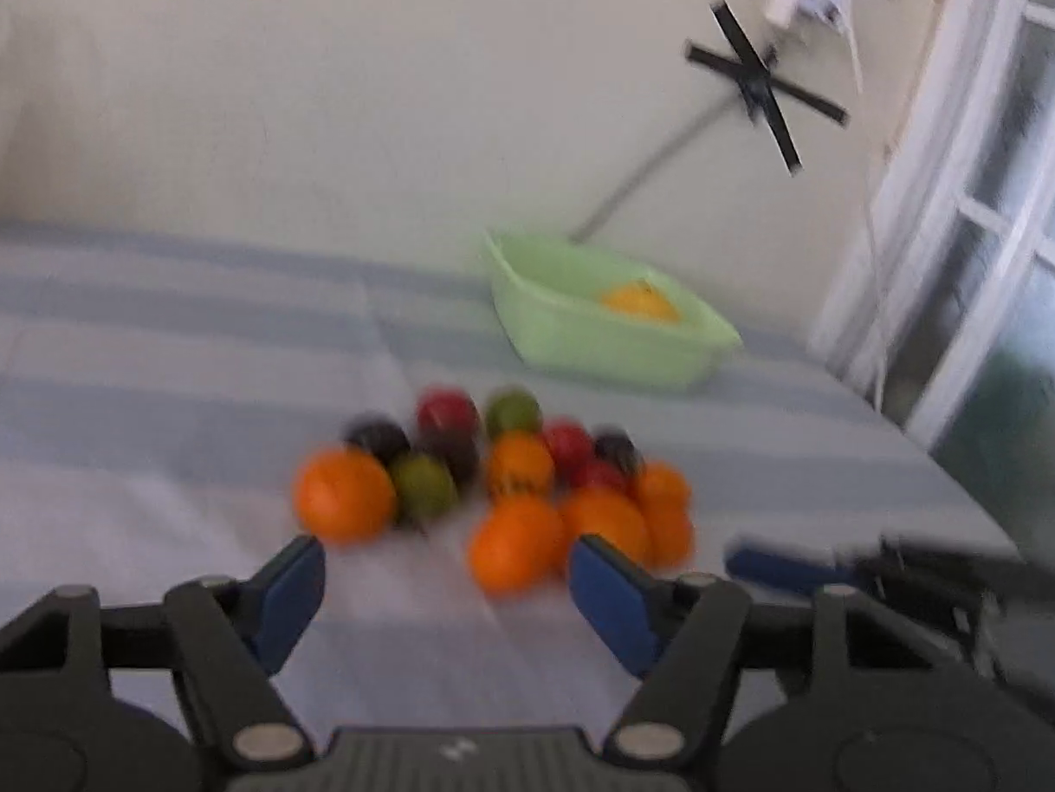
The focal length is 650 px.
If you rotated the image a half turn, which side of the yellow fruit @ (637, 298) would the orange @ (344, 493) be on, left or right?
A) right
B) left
A) right
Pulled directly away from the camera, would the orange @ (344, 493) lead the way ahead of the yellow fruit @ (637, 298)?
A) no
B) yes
A) no
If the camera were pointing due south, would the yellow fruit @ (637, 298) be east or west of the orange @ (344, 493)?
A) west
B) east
A) west
